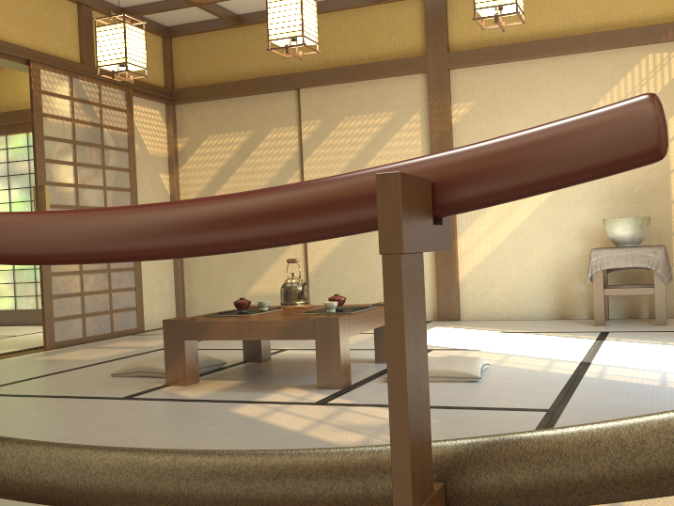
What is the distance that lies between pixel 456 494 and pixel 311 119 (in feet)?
24.1

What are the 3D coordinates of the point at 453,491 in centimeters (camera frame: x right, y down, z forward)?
(10, 21, 73)

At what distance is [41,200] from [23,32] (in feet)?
4.39

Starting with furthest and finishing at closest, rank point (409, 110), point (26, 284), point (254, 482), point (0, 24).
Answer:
point (26, 284) → point (409, 110) → point (0, 24) → point (254, 482)

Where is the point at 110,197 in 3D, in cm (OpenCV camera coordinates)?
(-200, -48, 736)

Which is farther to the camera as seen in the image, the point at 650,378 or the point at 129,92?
the point at 129,92

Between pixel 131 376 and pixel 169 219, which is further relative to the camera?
pixel 131 376

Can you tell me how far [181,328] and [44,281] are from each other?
2.64 metres

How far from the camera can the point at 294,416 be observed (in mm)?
3416

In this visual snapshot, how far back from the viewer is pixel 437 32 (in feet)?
24.2

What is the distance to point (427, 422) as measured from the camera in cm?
69

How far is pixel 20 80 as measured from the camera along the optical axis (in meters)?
9.19

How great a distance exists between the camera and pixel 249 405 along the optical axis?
3697 millimetres

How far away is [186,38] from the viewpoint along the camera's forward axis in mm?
8403

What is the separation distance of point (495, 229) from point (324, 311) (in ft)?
10.6

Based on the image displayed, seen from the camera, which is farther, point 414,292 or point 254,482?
point 254,482

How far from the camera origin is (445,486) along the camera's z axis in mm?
733

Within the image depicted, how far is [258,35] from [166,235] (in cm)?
759

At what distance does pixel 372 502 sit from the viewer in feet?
2.49

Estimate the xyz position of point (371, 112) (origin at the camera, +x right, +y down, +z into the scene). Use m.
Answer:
(0.32, -1.29, 7.70)

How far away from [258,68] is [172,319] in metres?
4.30

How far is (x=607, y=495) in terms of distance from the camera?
0.69 metres

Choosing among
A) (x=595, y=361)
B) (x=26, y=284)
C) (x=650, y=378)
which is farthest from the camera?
(x=26, y=284)
